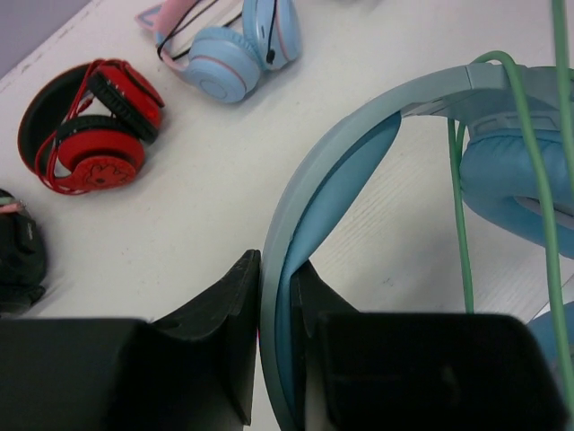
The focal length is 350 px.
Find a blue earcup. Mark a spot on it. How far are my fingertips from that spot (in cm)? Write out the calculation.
Where the fingertips would meet: at (275, 258), depth ≈ 14.9 cm
Blue earcup: at (224, 69), depth ≈ 37.0 cm
Ahead = object depth − fingertip depth = 37.0 − 14.9 = 22.1 cm
Right of the fingertips ≈ -6.3 cm
Down from the fingertips ≈ -17.6 cm
Distance = √(ahead² + right² + down²) = √(22.1² + (-6.3)² + (-17.6)²) = 28.9 cm
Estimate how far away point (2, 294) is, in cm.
36.0
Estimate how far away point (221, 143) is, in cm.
42.3
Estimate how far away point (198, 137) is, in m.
0.430
